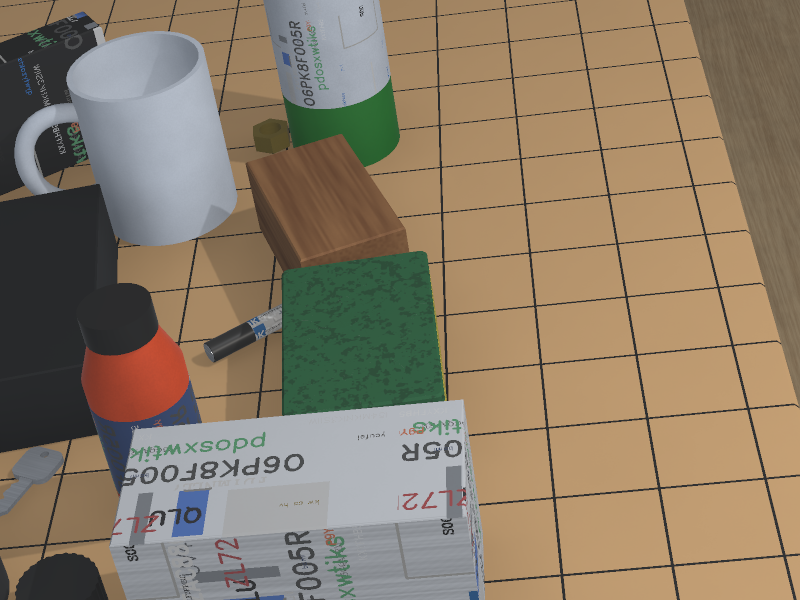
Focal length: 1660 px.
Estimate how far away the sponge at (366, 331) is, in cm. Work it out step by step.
True span: about 6.9 cm
Edge pixels: (282, 339), (437, 325)
Span in the image = sqrt((437 - 282)^2 + (339 - 325)^2) = 156 px
Depth = focal length * true span / span in the image = 1660 * 6.9 / 156 = 73.4 cm
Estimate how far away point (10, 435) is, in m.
0.747
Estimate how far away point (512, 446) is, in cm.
71.1
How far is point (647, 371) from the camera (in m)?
0.738
